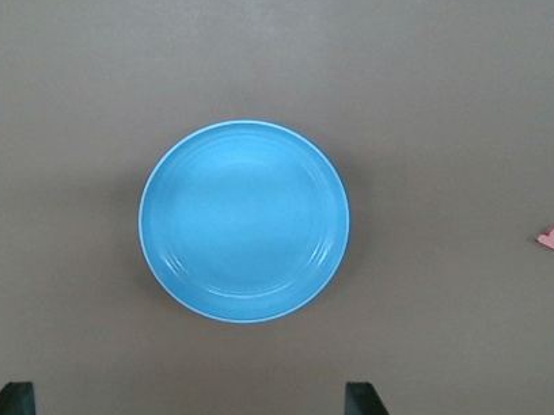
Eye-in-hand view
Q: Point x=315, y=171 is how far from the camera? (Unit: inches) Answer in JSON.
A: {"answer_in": 20}
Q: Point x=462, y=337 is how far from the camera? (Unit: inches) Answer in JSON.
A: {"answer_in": 22}
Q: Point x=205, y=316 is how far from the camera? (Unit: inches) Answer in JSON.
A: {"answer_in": 21}
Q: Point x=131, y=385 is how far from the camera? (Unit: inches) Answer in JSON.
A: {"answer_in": 22}
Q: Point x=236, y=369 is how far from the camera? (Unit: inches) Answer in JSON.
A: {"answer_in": 22}
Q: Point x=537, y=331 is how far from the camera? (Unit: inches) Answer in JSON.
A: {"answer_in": 23}
